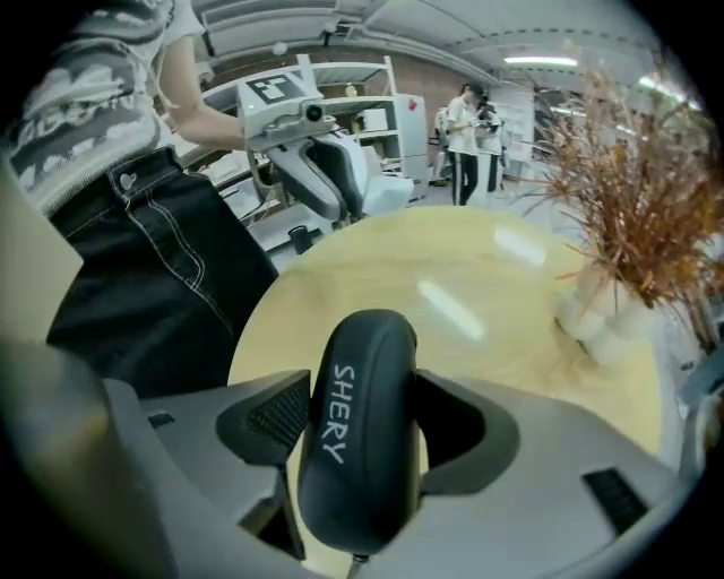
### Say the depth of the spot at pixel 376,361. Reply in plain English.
That's 0.090m.

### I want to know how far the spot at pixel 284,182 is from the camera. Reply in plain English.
Roughly 0.136m from the viewpoint.

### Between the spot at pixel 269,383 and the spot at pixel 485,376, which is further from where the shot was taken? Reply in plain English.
That's the spot at pixel 485,376.

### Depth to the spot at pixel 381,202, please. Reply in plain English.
Depth: 0.784m.

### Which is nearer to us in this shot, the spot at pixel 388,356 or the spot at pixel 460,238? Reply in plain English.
That would be the spot at pixel 388,356.

